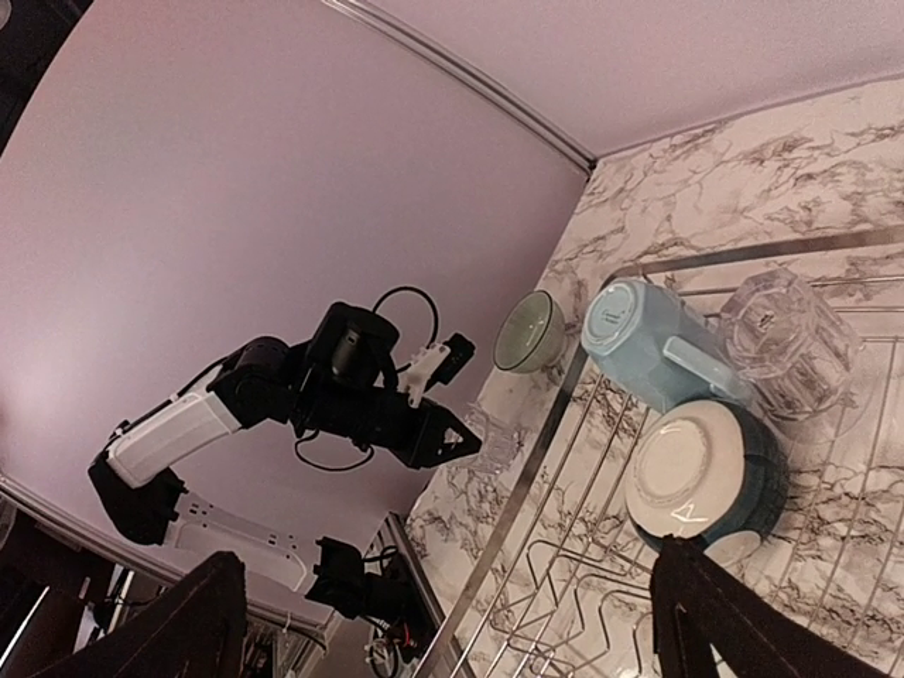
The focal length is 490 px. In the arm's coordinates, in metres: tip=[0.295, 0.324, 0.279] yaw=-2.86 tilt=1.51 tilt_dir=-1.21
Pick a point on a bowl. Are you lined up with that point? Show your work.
Bowl: at (708, 472)
Going straight down, the gripper lands at: (827, 653)
Error right in the image ≈ 0.005 m, after correcting for the viewing angle (in raw pixels, the point is left of the landing spot)
Error up in the image ≈ 0.111 m
Image right, in the arm's axes = (cos(yaw), sin(yaw)) = (cos(-2.86), sin(-2.86)) = (-0.961, -0.278)
Image up, in the arm's axes = (-sin(yaw), cos(yaw)) = (0.278, -0.961)
Move = error right × image right + error up × image up = 0.005 × (-0.961, -0.278) + 0.111 × (0.278, -0.961) = (0.026, -0.108) m
New position = tip + move = (0.295, 0.324) + (0.026, -0.108) = (0.321, 0.216) m
Length of the move = √(0.026² + (-0.108)²) = 0.111 m
Lined up (within 0.02 m)? 0.111 ≥ 0.02, so no
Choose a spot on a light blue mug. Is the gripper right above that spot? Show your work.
Light blue mug: at (647, 342)
Going straight down, the gripper lands at: (827, 653)
Error right in the image ≈ 0.024 m, after correcting for the viewing angle (in raw pixels, the point is left of the landing spot)
Error up in the image ≈ 0.194 m
Image right, in the arm's axes = (cos(yaw), sin(yaw)) = (cos(-2.86), sin(-2.86)) = (-0.961, -0.278)
Image up, in the arm's axes = (-sin(yaw), cos(yaw)) = (0.278, -0.961)
Move = error right × image right + error up × image up = 0.024 × (-0.961, -0.278) + 0.194 × (0.278, -0.961) = (0.031, -0.193) m
New position = tip + move = (0.295, 0.324) + (0.031, -0.193) = (0.326, 0.131) m
Length of the move = √(0.031² + (-0.193)²) = 0.195 m
Lined up (within 0.02 m)? 0.195 ≥ 0.02, so no
